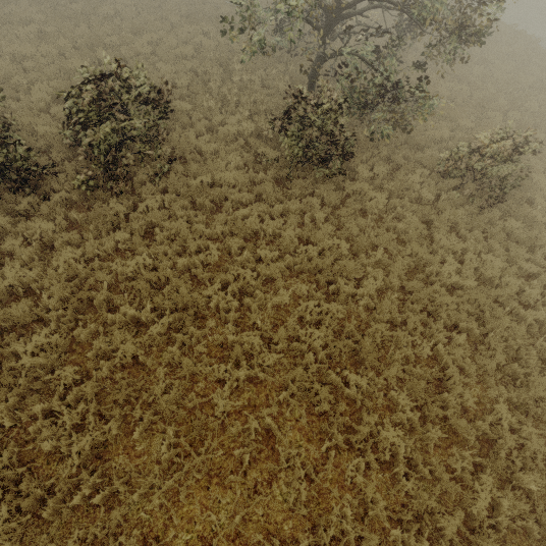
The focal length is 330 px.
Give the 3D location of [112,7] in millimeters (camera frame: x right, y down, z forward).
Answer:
(-7537, -12577, 15310)

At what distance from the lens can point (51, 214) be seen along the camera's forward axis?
8.47 m

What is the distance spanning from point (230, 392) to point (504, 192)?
9.92 metres

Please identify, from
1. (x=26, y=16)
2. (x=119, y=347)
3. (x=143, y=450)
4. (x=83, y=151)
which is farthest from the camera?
(x=26, y=16)

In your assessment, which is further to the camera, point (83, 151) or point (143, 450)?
point (83, 151)

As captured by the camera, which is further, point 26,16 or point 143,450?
point 26,16

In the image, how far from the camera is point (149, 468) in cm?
590

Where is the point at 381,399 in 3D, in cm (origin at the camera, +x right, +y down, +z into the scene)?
(222, 255, 660)

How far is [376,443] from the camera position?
6.38 m

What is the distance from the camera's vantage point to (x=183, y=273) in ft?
26.8

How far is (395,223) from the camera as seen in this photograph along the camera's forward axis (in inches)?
374

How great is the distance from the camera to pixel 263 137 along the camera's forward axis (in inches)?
454

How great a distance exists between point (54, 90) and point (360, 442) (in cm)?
1403

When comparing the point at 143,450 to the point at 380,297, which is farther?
the point at 380,297

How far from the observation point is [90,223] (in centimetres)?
875

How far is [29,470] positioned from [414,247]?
364 inches

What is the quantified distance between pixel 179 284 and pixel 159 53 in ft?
38.1

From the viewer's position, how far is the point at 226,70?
13471mm

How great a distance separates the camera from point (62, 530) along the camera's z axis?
5.39 metres

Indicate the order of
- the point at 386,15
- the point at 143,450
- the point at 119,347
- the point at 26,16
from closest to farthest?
the point at 143,450, the point at 119,347, the point at 26,16, the point at 386,15

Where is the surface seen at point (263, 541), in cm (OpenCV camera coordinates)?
(-13, 428, 547)

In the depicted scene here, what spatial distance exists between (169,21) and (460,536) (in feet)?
71.4

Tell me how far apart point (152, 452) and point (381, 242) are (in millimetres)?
7258
